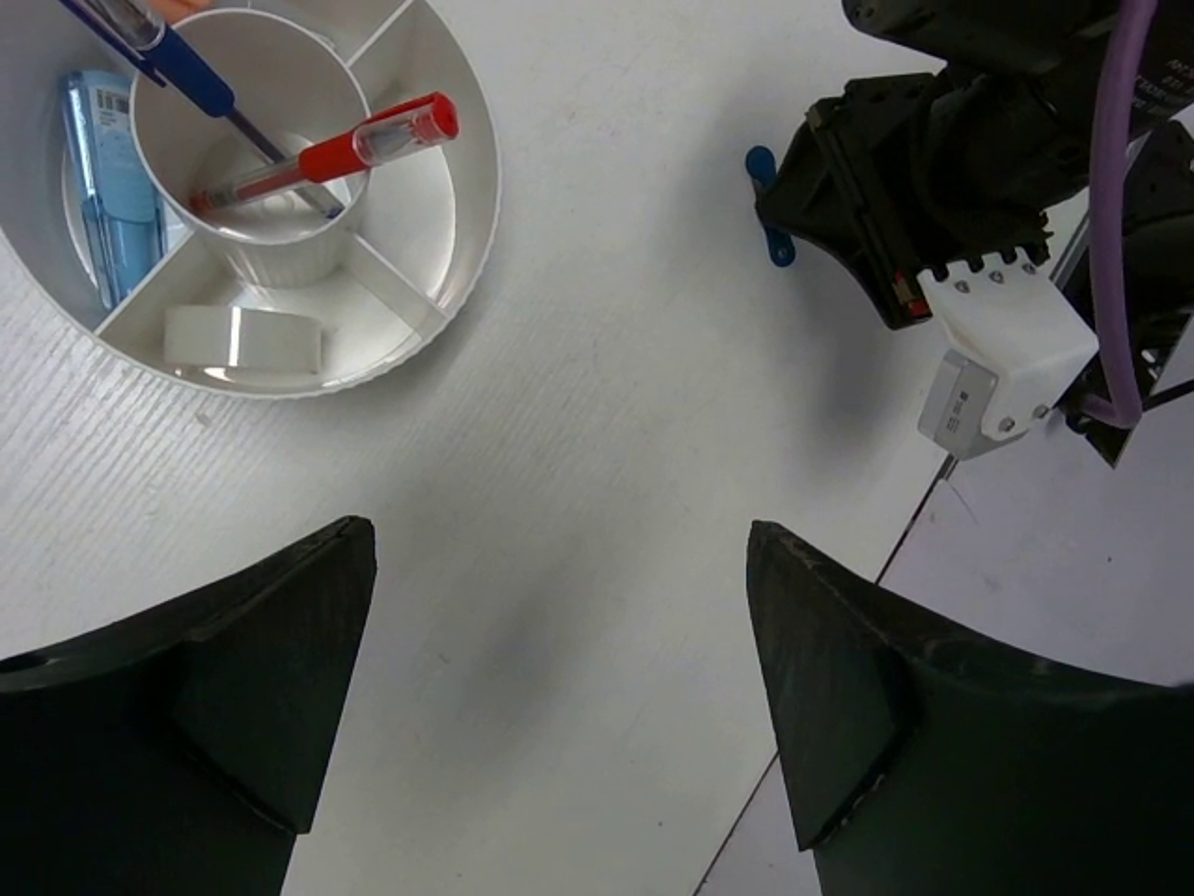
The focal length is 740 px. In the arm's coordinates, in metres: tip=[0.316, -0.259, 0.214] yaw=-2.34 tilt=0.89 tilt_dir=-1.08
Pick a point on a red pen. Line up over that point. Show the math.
Red pen: pixel (424, 122)
Going straight down, the gripper lands at: (418, 470)
Offset right in the image ≈ -0.020 m
Offset up in the image ≈ 0.096 m
Image right, in the arm's axes = (cos(yaw), sin(yaw)) = (cos(-2.34), sin(-2.34)) = (-0.696, -0.718)
Image up, in the arm's axes = (-sin(yaw), cos(yaw)) = (0.718, -0.696)
Move = offset right × image right + offset up × image up = -0.020 × (-0.696, -0.718) + 0.096 × (0.718, -0.696) = (0.083, -0.052) m
Goal = tip + move = (0.316, -0.259) + (0.083, -0.052) = (0.399, -0.311) m
Length of the move = √(0.083² + (-0.052)²) = 0.098 m
Lined up to begin with (within 0.02 m)? 0.098 ≥ 0.02, so no
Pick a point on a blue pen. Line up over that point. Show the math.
Blue pen: pixel (200, 84)
Going straight down, the gripper lands at: (418, 470)
Offset right in the image ≈ -0.074 m
Offset up in the image ≈ 0.111 m
Image right, in the arm's axes = (cos(yaw), sin(yaw)) = (cos(-2.34), sin(-2.34)) = (-0.696, -0.718)
Image up, in the arm's axes = (-sin(yaw), cos(yaw)) = (0.718, -0.696)
Move = offset right × image right + offset up × image up = -0.074 × (-0.696, -0.718) + 0.111 × (0.718, -0.696) = (0.131, -0.024) m
Goal = tip + move = (0.316, -0.259) + (0.131, -0.024) = (0.447, -0.283) m
Length of the move = √(0.131² + (-0.024)²) = 0.133 m
Lined up to begin with (within 0.02 m)? 0.133 ≥ 0.02, so no
